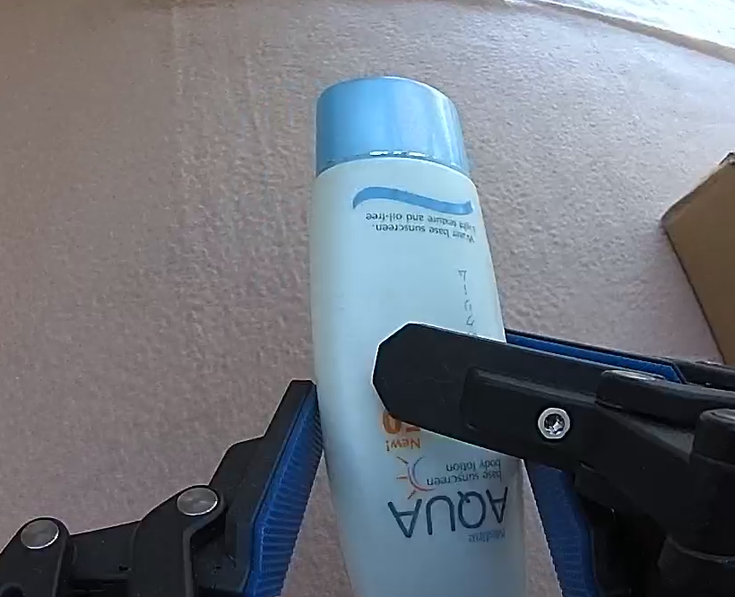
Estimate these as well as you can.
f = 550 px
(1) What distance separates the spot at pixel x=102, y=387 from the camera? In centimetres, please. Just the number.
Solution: 15.9
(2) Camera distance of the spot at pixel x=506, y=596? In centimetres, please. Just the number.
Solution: 10.2
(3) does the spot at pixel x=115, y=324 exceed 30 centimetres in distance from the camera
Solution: No
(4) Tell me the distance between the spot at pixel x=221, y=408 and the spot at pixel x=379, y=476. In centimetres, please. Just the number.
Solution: 8.2
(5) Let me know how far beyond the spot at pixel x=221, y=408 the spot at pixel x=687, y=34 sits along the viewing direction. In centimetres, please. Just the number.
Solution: 24.1
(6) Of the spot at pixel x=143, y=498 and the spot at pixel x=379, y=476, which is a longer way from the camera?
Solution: spot at pixel x=143, y=498
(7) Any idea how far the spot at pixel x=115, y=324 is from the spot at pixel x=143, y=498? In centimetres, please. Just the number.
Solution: 5.7
